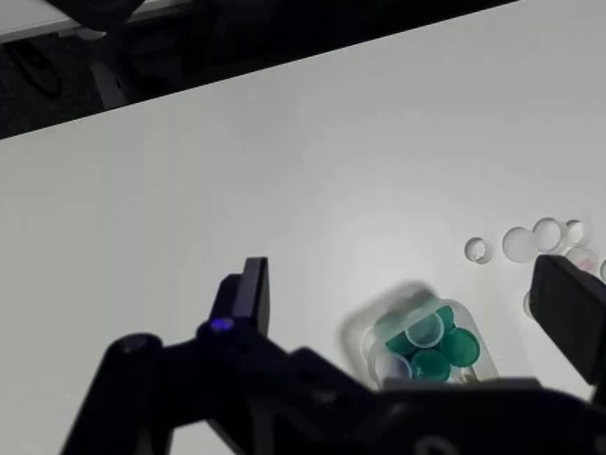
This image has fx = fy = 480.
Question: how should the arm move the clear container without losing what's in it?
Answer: Keep it level, grip gently

Question: Quick one: depth of the point at (397,267) in centimetres?
Answer: 52.1

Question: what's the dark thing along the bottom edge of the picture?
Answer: It's part of the black gripper the camera is mounted with.

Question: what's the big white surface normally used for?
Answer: It's a tabletop, used for setting things down and working on.

Question: Which has the lower depth value, the point at (385,324) or the point at (51,342)?
Answer: point at (51,342)

Question: How far off is the point at (103,187) from whoever took this picture in centimetres?
Answer: 44.6

Question: How far apart are the white table at pixel (287,168) and the point at (103,187) in real space, point to point in centimetres?
Answer: 17.3

